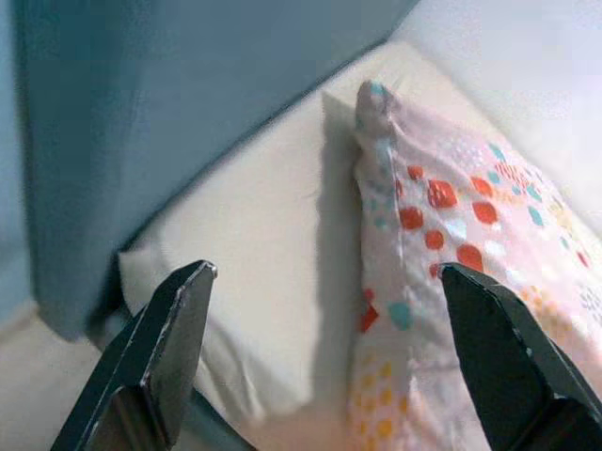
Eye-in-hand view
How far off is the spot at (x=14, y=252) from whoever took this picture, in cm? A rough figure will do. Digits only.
43
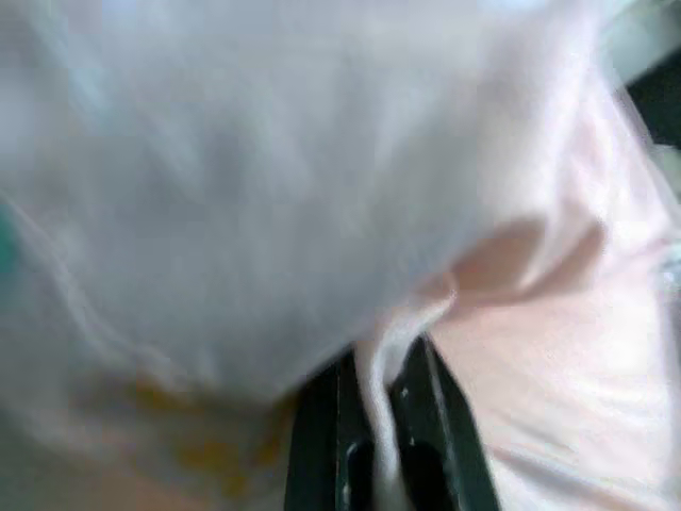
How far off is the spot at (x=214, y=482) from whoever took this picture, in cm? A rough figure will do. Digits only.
8
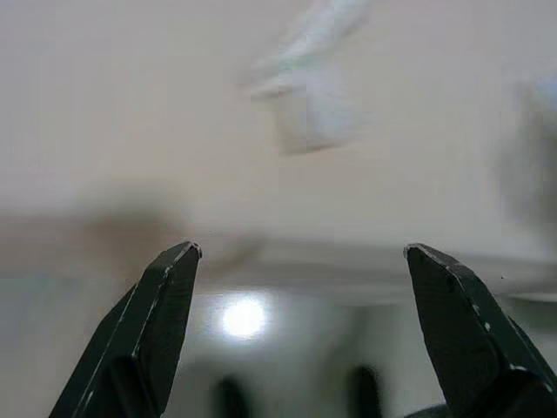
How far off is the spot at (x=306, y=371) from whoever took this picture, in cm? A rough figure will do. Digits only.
90
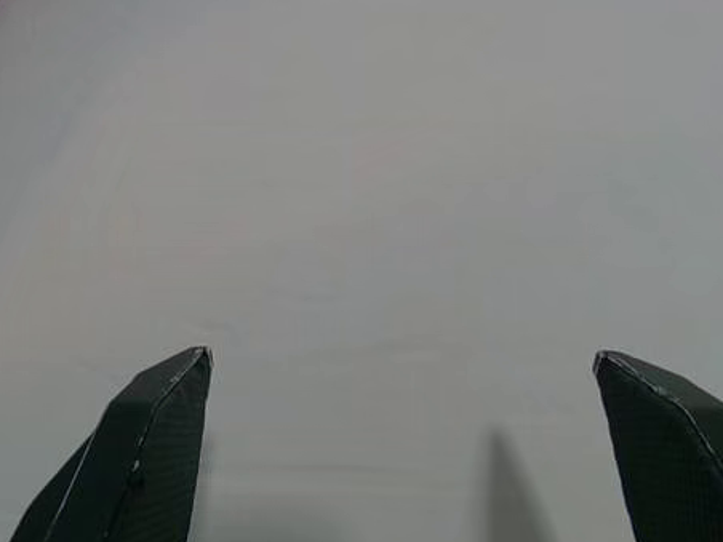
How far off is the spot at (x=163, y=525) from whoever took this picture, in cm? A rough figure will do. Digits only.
8
